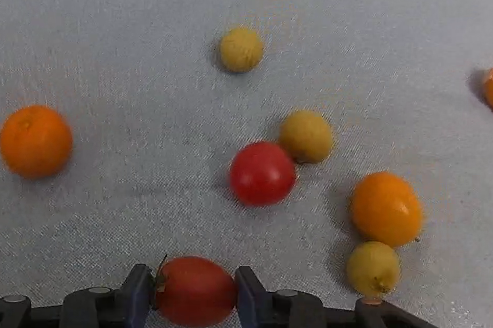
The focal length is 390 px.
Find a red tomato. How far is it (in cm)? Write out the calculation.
Position in the image: (262, 173)
Edges: (229, 177), (295, 168)
Apparent span = √((295 - 229)² + (177 - 168)²) = 67 px
Actual span ≈ 3.1 cm
Depth = focal length · actual span / apparent span = 390 · 3.1 / 67 = 18.0 cm
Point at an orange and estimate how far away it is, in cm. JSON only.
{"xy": [34, 140], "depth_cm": 17.1}
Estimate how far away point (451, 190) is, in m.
0.20
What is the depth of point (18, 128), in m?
0.17
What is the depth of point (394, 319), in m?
0.08
